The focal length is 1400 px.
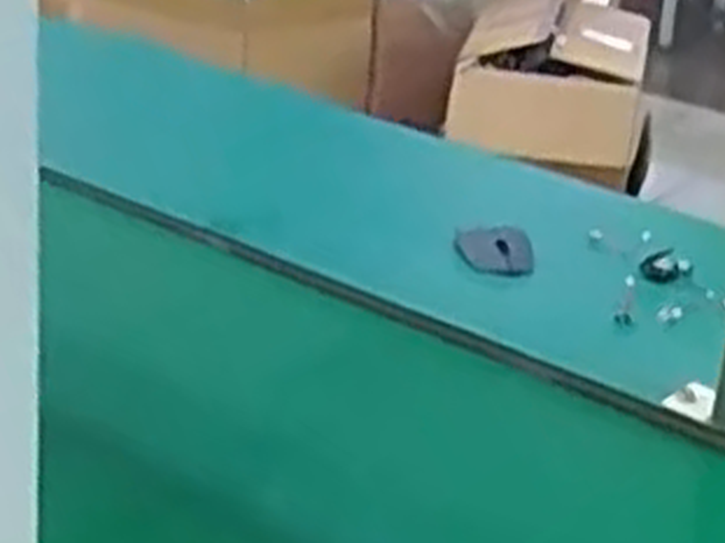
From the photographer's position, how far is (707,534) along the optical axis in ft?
2.63

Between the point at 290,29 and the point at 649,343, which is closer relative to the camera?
the point at 649,343

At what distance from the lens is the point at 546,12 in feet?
8.00

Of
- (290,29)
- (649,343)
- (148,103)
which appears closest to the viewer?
(649,343)

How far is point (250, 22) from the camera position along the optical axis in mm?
2193

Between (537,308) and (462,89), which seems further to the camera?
(462,89)

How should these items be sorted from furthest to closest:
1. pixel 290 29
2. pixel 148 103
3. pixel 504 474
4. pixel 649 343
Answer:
pixel 290 29, pixel 148 103, pixel 649 343, pixel 504 474

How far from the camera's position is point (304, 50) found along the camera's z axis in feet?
7.49

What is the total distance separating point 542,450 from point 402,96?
1.77m

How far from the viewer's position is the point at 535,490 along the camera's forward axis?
0.82 m

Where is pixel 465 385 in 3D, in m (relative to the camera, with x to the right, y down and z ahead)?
(0.064, 0.071, 0.872)

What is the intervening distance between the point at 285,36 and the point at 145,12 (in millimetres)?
220

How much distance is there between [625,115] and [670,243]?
4.140ft

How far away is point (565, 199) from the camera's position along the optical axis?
1.15 meters

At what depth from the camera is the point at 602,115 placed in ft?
7.58

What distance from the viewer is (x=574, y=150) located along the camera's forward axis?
2.31 metres

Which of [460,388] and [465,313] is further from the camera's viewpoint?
[465,313]

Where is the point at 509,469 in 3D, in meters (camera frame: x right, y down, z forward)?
(0.087, 0.117, 0.826)

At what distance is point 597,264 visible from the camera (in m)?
1.07

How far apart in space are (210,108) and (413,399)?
549 millimetres

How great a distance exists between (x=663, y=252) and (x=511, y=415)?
28.0cm

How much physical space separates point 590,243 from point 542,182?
10.0cm
